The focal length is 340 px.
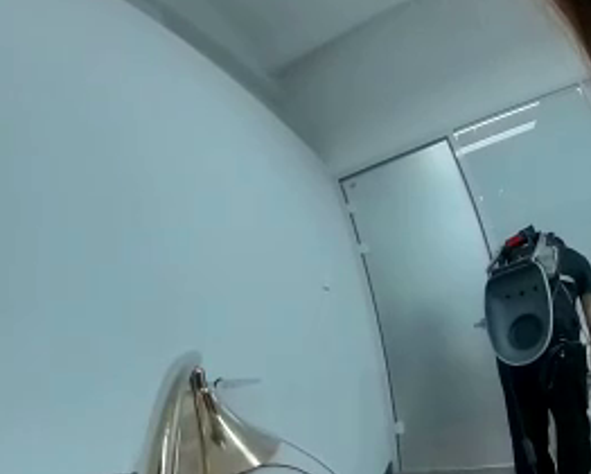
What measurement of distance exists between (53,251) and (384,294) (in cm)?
247.0

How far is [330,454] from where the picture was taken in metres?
1.360

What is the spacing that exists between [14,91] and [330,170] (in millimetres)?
2492

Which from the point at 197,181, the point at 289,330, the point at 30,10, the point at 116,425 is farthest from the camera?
the point at 289,330

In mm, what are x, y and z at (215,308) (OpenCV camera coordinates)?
(-216, 198, 923)

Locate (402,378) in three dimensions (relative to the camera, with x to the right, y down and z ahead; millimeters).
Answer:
(846, 1006, 2523)

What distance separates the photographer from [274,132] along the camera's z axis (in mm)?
2001

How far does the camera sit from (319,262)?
1.881m

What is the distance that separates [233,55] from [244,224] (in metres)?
1.673

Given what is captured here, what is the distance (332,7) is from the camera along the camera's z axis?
8.498 ft

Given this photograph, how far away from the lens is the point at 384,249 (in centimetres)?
272.7

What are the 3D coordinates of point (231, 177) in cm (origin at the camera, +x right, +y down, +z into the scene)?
(-23.3, -23.0, 129.4)

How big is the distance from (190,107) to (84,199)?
71.2 cm

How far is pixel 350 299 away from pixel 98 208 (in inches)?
73.01

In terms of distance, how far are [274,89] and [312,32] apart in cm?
56.2

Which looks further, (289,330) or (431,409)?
(431,409)

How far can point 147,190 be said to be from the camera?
0.829 m

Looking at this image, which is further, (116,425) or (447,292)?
(447,292)

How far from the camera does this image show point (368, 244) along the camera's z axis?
2.774 metres

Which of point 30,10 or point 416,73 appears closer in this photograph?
point 30,10

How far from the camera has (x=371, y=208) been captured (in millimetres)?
2811

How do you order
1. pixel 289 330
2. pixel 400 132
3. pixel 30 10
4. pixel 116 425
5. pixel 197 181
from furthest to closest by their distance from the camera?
1. pixel 400 132
2. pixel 289 330
3. pixel 197 181
4. pixel 30 10
5. pixel 116 425

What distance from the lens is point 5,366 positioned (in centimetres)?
35.8
